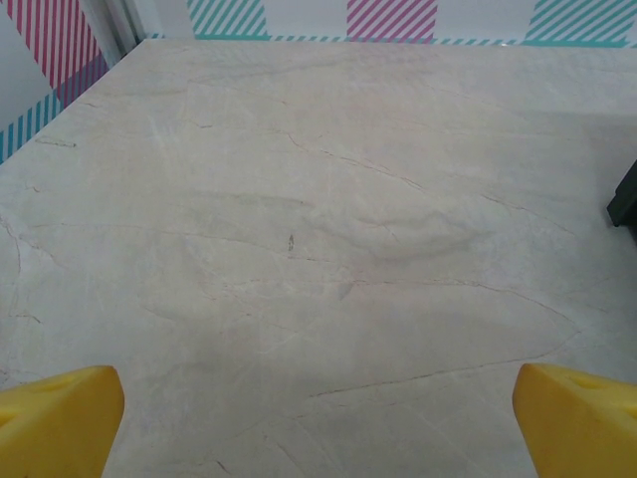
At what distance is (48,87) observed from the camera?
1.210ft

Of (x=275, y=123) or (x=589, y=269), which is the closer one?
(x=589, y=269)

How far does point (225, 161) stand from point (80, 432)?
0.20 m

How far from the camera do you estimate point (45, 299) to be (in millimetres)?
194

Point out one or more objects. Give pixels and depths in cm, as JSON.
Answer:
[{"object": "desk", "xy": [299, 199], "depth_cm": 23.1}]

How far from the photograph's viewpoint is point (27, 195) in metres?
0.25

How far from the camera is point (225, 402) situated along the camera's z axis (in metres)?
0.15

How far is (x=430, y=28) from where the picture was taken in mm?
386

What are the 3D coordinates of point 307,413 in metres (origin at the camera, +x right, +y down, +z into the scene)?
(-0.002, 0.067, 0.150)

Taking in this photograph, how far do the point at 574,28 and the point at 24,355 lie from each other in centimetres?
48.8

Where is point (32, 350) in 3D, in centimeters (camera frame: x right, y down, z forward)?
(-12.7, 5.0, 17.6)

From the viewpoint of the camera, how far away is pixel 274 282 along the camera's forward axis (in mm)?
193

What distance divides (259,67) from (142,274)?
233 mm

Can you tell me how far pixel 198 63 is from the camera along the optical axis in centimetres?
36.5

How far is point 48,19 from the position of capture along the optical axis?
0.36 m

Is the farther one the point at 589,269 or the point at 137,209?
the point at 137,209

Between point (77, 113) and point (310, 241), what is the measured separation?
0.24m

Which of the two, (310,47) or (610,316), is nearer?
(610,316)
